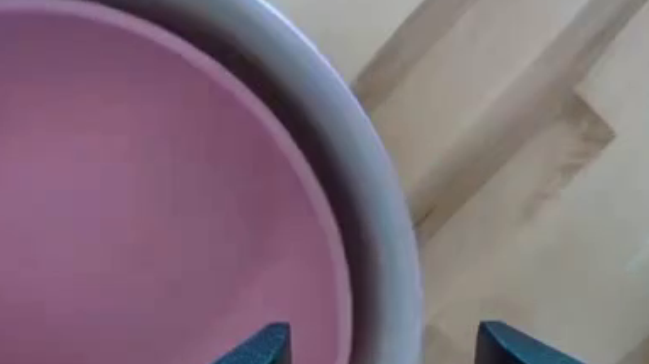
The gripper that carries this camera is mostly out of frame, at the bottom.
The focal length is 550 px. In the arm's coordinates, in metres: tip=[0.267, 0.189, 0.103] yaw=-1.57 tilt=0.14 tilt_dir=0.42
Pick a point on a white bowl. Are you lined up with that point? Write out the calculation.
White bowl: pixel (388, 268)
Going straight down, the gripper lands at: (369, 313)
Gap right in the picture ≈ 0.005 m
Gap up in the picture ≈ 0.012 m
Picture right, in the arm's axes = (cos(yaw), sin(yaw)) = (cos(-1.57), sin(-1.57)) = (0.001, -1.000)
Picture up, in the arm's axes = (-sin(yaw), cos(yaw)) = (1.000, 0.001)
Move = gap right × picture right + gap up × picture up = 0.005 × (0.001, -1.000) + 0.012 × (1.000, 0.001) = (0.012, -0.005) m
Target = tip + move = (0.267, 0.189) + (0.012, -0.005) = (0.279, 0.184) m
Distance to move = √(0.012² + (-0.005)²) = 0.013 m
Lined up (within 0.02 m)? 0.013 < 0.02, so yes
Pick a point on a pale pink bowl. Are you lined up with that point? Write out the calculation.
Pale pink bowl: pixel (29, 236)
Going straight down, the gripper lands at: (369, 313)
Gap right in the picture ≈ -0.104 m
Gap up in the picture ≈ 0.012 m
Picture right, in the arm's axes = (cos(yaw), sin(yaw)) = (cos(-1.57), sin(-1.57)) = (0.001, -1.000)
Picture up, in the arm's axes = (-sin(yaw), cos(yaw)) = (1.000, 0.001)
Move = gap right × picture right + gap up × picture up = -0.104 × (0.001, -1.000) + 0.012 × (1.000, 0.001) = (0.012, 0.104) m
Target = tip + move = (0.267, 0.189) + (0.012, 0.104) = (0.279, 0.293) m
Distance to move = √(0.012² + 0.104²) = 0.105 m
Lined up (within 0.02 m)? 0.105 ≥ 0.02, so no
